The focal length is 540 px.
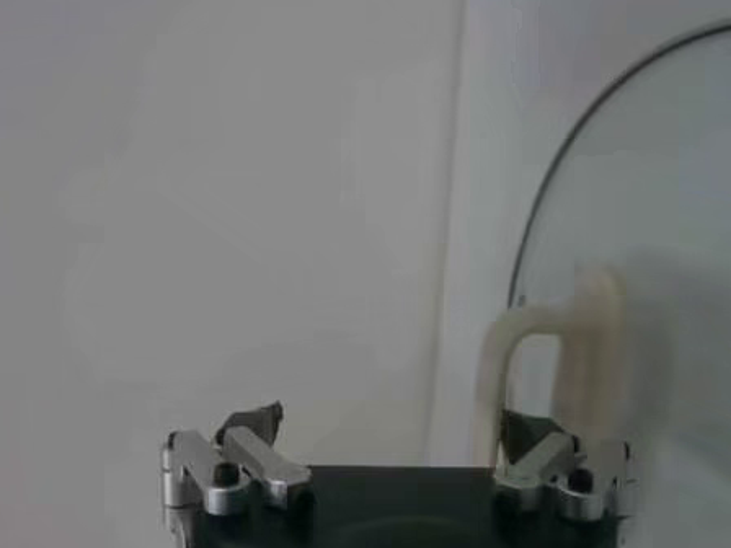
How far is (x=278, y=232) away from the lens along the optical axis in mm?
511

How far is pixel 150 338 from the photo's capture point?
0.521 m

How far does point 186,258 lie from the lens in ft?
1.670

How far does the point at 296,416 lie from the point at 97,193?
287 mm

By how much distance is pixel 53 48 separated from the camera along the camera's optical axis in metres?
0.460

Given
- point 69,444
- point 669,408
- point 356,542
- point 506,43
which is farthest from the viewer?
point 69,444

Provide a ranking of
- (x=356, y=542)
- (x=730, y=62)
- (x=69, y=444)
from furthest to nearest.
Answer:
1. (x=69, y=444)
2. (x=730, y=62)
3. (x=356, y=542)

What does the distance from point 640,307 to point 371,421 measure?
0.390 m

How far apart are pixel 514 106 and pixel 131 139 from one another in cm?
33.5

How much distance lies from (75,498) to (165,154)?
1.196ft

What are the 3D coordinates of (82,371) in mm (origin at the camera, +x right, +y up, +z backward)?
(-277, -95, -521)

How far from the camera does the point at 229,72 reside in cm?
47.9

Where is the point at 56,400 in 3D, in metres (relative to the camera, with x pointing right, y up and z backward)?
(-0.305, -0.125, -0.525)

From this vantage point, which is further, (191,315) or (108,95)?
(191,315)

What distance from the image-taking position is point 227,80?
1.575 ft

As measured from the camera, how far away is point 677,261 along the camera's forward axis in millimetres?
190

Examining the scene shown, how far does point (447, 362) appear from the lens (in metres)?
0.498

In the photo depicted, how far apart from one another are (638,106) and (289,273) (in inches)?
14.21

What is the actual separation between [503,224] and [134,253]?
0.340 m

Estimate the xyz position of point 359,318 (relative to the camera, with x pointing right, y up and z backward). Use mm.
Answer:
(-6, -45, -535)

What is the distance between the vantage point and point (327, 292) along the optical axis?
20.73 inches
